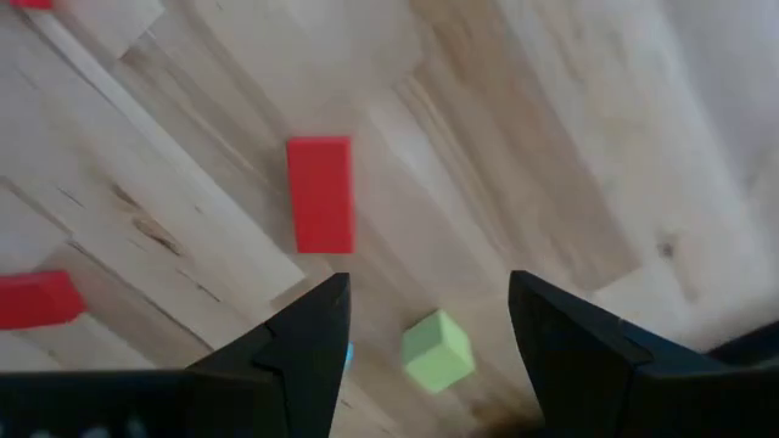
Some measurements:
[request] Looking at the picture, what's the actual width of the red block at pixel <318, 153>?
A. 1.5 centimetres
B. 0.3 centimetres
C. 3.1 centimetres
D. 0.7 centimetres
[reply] C.
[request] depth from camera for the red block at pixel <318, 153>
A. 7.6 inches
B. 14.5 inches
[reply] A.
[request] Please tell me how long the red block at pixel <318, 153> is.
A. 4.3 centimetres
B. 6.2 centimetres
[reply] B.
